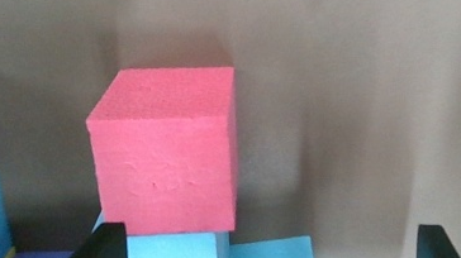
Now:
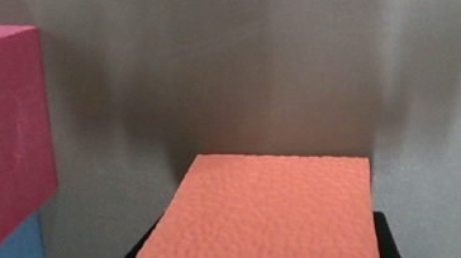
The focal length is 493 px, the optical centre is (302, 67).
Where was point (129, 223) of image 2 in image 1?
[281, 180]
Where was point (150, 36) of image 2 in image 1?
[304, 70]
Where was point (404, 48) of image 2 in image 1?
[451, 71]
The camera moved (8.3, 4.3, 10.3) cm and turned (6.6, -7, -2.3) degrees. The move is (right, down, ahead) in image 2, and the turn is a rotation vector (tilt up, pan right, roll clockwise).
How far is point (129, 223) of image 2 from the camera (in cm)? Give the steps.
Same point in image 1: (281, 180)
Lens distortion: small
With the camera's turn undone = (281, 180) rotated by (-6.6, 7, 2.3) degrees = (336, 242)
Parallax in x = 336 - 129 = 207 px
Pixels from centre = 336 - 302 = 34 px
Depth = (focal length * move right - pixels from centre * move ahead) / parallax = (493 * 8.3 - 34 * 10.3) / 207 = (4091.9 - 350.2) / 207 = 3741.7 / 207 = 18.1 cm
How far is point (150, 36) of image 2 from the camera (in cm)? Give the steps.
Same point in image 1: (304, 70)
Lens distortion: small
With the camera's turn undone = (304, 70) rotated by (-6.6, 7, 2.3) degrees = (364, 129)
Parallax in x = 364 - 150 = 214 px
Pixels from centre = 364 - 302 = 62 px
Depth = (focal length * move right - pixels from centre * move ahead) / parallax = (493 * 8.3 - 62 * 10.3) / 214 = (4091.9 - 638.6) / 214 = 3453.3 / 214 = 16.1 cm
